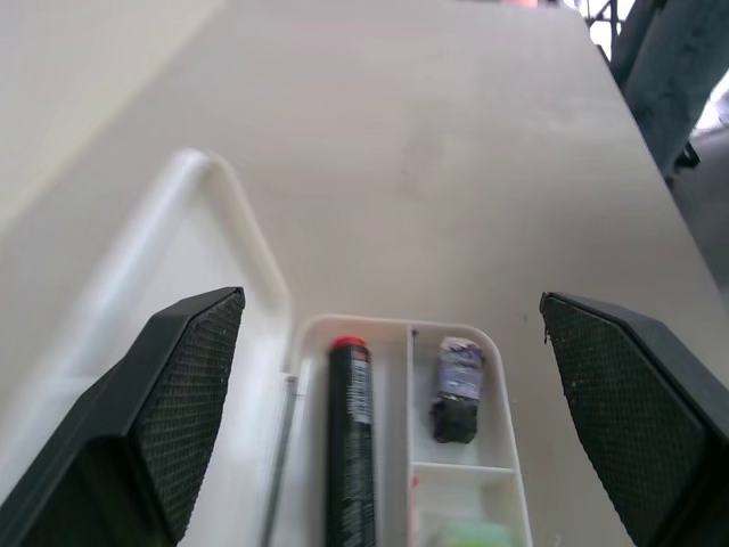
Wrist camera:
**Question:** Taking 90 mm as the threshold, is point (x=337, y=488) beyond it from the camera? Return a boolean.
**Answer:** True

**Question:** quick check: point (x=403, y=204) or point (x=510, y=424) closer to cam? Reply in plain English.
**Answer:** Point (x=403, y=204) and point (x=510, y=424) differ in depth, and the closer of them is point (x=510, y=424).

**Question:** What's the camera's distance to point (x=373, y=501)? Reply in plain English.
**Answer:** The camera is separated from point (x=373, y=501) by 152 mm.

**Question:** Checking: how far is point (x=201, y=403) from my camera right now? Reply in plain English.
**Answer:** The photo places point (x=201, y=403) at a depth of 77 mm.

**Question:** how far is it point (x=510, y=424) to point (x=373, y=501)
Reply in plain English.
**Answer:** Point (x=510, y=424) and point (x=373, y=501) sit about 60 mm from each other.

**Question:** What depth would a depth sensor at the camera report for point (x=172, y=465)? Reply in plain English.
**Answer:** Along the camera's viewing axis, point (x=172, y=465) is 66 mm out.

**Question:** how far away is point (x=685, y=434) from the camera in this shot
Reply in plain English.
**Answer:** The distance between the camera and point (x=685, y=434) comes out to 60 mm.

